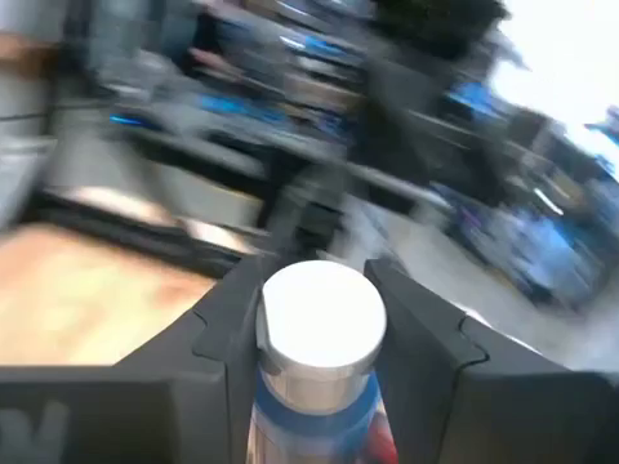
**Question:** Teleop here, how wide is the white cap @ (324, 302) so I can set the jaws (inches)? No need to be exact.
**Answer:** 1 inch.

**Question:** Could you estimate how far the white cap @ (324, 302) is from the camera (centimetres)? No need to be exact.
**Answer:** 9 centimetres.

